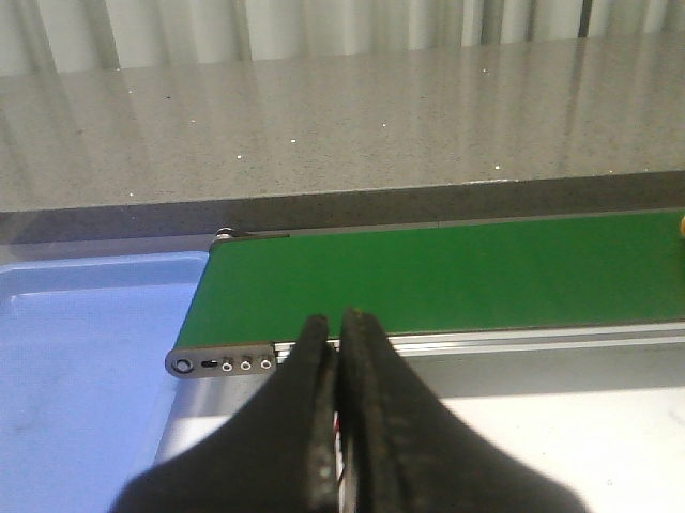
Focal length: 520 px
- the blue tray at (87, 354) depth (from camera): 19.4in
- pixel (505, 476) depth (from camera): 2.4in
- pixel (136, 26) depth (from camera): 42.7in
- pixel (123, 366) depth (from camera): 18.7in
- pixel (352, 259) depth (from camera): 18.8in
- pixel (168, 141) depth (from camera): 28.0in
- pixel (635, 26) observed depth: 42.7in
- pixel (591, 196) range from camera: 21.4in
